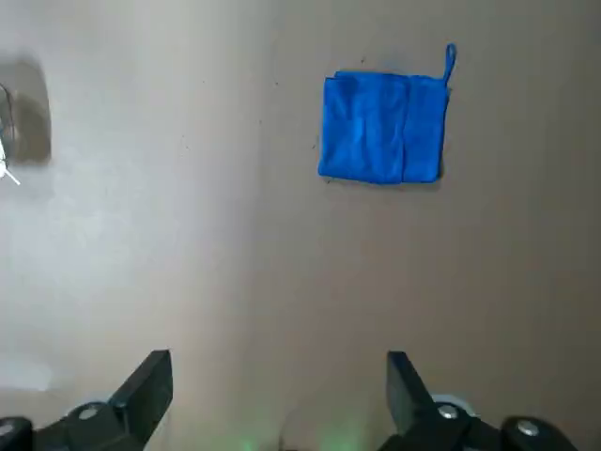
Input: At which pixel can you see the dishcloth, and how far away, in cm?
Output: 384,127, 50.5 centimetres
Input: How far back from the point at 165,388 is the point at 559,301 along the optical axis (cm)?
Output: 43.7
